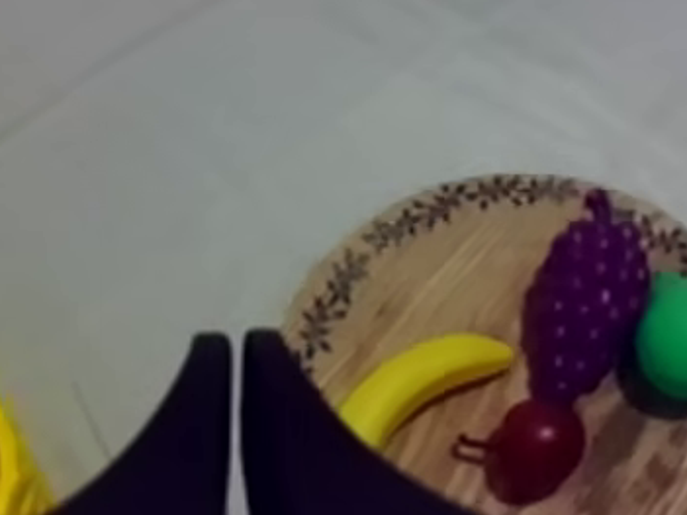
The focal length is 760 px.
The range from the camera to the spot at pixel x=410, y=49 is 25.5 in.
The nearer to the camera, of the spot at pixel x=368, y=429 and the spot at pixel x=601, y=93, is the spot at pixel x=368, y=429.
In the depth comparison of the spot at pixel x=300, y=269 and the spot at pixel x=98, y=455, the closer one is the spot at pixel x=98, y=455.
